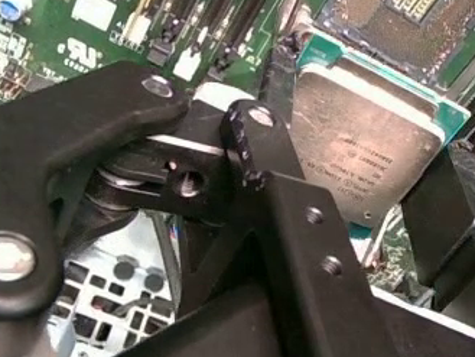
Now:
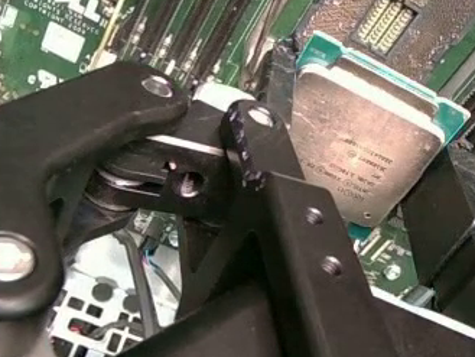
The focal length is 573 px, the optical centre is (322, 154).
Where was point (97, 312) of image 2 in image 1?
[119, 291]
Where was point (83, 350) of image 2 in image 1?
[106, 327]
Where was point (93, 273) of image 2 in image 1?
[114, 252]
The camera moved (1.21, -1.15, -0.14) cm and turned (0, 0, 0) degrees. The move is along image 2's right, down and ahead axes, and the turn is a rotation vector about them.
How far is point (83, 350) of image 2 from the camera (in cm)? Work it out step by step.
Same point in image 1: (106, 327)
Lens distortion: small
Without the rotation = (106, 327) rotated by (0, 0, 0) degrees = (106, 327)
Disparity in x = 106 - 83 = 23 px
Pixels from centre = 106 - 322 = -216 px
Depth = (focal length * move right - pixels from centre * move ahead) / disparity = (573 * 1.21 - (-216) * (-0.14)) / 23 = (693.33 - 30.24) / 23 = 663.09 / 23 = 28.8 cm
